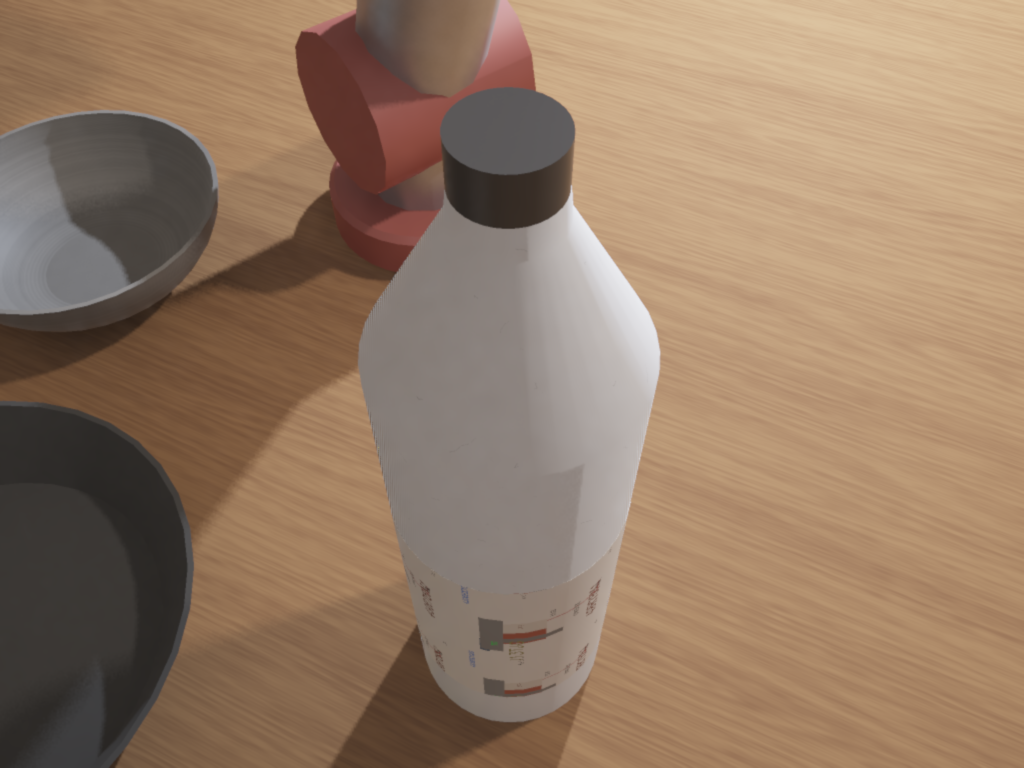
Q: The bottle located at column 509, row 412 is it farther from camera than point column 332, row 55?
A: No
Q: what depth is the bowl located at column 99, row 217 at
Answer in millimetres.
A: 616mm
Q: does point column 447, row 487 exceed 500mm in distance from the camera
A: No
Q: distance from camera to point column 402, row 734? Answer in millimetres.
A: 422mm
